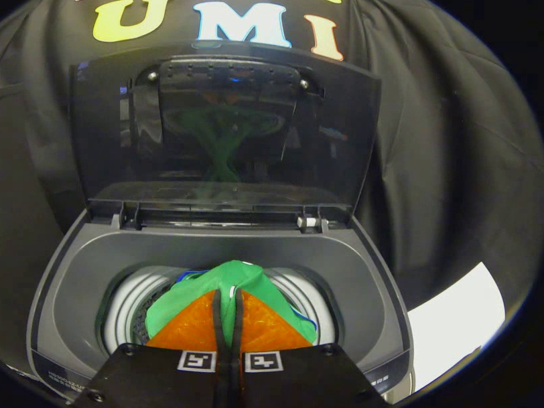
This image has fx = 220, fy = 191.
Where along the depth axis is point <390, 309>, counting from the camera? Measure in cm. No need to be exact. Leave out the unit. 18
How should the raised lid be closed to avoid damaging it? Lower it gently, once the opening is clear.
Compute the depth of point <153, 141> in camera coordinates. Measure in cm. No need to be exact. Leave out the unit. 18
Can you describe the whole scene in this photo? A grey top-loading washing machine stands with its dark, see-through lid raised in front of black fabric, which has colourful letters on it. A gripper with orange fingers and square black-and-white markers reaches over the opening, where green cloth can be seen. A plain white area shows at the lower right.
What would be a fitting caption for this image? Robot gripper doing the laundry
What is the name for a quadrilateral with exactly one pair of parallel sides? It is called a trapezoid, or a trapezium in British English.
Judging from the image, how far is point <382, 190> from point <153, 141>? Measure in cm. No need to be exact. Leave out the unit. 82
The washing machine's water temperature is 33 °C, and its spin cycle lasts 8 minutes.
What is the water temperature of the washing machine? The washing machine's water temperature is 33 °C.
Report the depth value at the grey top-loading washing machine at <80, 277>. Measure in cm. No need to be exact. Leave out the unit. 15
